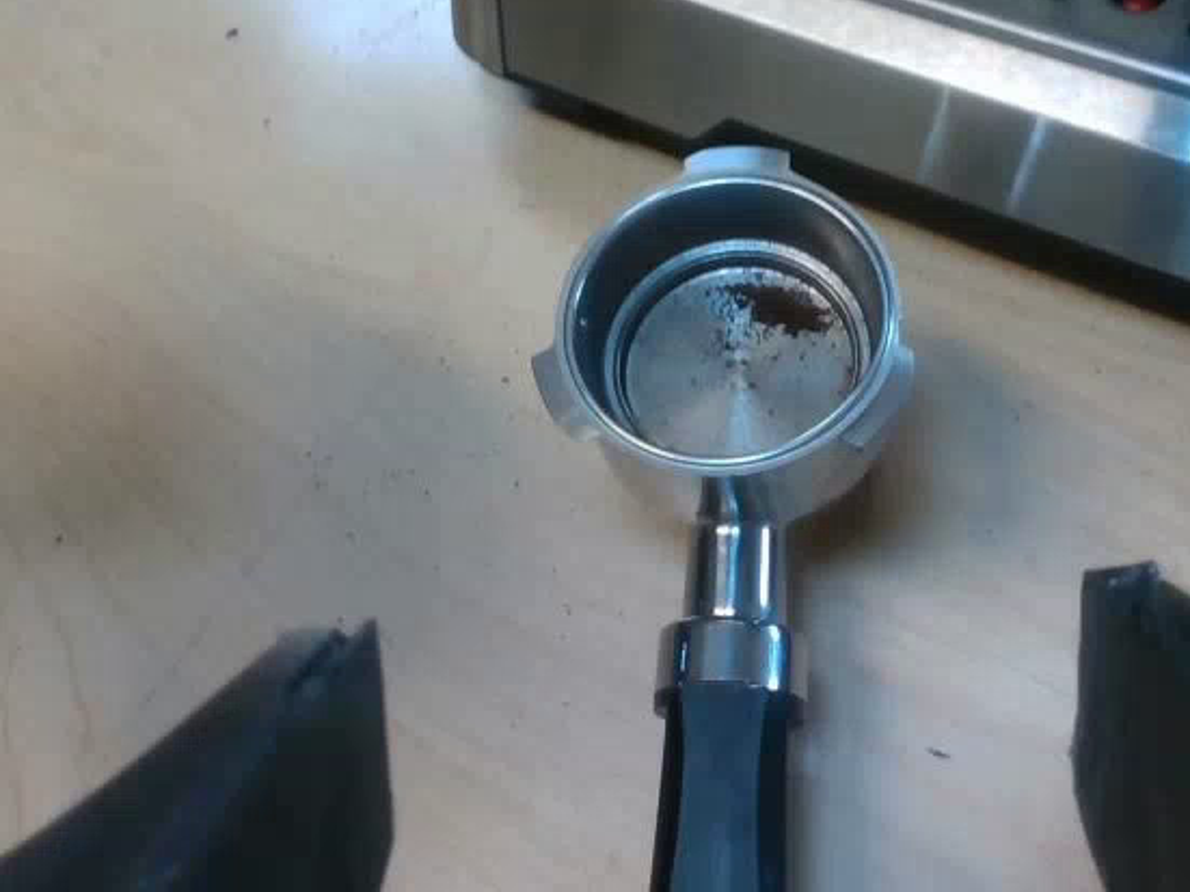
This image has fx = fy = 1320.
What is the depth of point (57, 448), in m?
0.31
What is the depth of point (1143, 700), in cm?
9.9
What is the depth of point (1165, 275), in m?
0.27
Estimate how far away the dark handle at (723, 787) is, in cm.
21.5
